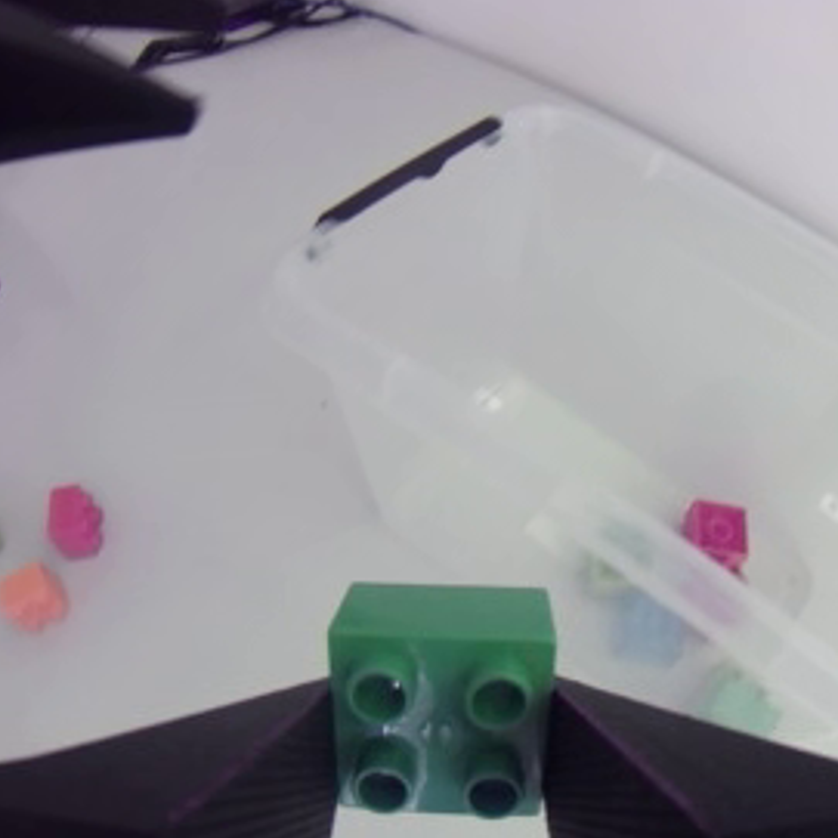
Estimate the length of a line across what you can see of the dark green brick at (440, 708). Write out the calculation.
Physical size: about 3.5 cm
Endpoints: (437, 813), (444, 584)
Size in pixels = sqrt((444 - 437)^2 + (813 - 584)^2) = 229 px
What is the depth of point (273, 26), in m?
0.729
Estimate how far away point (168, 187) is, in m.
0.544
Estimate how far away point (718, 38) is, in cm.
48.5
